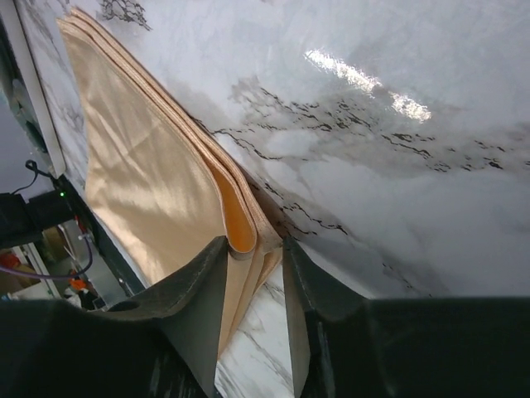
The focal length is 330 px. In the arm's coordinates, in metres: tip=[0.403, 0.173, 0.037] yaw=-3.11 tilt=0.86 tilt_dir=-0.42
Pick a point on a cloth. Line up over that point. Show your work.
Cloth: pixel (164, 188)
Spot straight below the gripper: (283, 226)
Gap right in the picture ≈ -0.117 m
Gap up in the picture ≈ -0.022 m, ignoring height (the point only appears above the landing spot because of the viewpoint)
Picture right, in the arm's axes = (cos(yaw), sin(yaw)) = (cos(-3.11), sin(-3.11)) = (-1.000, -0.032)
Picture up, in the arm's axes = (-sin(yaw), cos(yaw)) = (0.032, -1.000)
Move = gap right × picture right + gap up × picture up = -0.117 × (-1.000, -0.032) + (-0.022) × (0.032, -1.000) = (0.116, 0.026) m
Goal = tip + move = (0.403, 0.173) + (0.116, 0.026) = (0.519, 0.199) m
Distance to move = √(0.116² + 0.026²) = 0.119 m
Lined up to begin with (within 0.02 m)? 0.119 ≥ 0.02, so no
